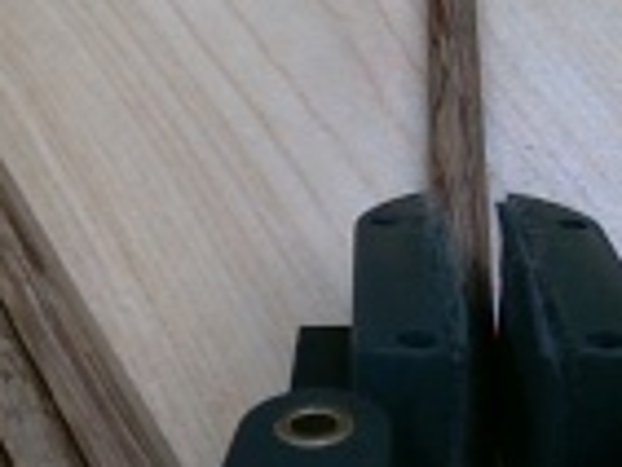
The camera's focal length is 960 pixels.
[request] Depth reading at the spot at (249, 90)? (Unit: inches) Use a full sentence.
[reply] The estimated depth of the spot at (249, 90) from the camera is 5.2 inches.
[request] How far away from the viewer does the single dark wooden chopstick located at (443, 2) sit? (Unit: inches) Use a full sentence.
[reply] Looking through the camera, the single dark wooden chopstick located at (443, 2) is about 5.4 inches away.
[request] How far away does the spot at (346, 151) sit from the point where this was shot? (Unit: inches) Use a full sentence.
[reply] The distance between the lens and the spot at (346, 151) is 5.0 inches.
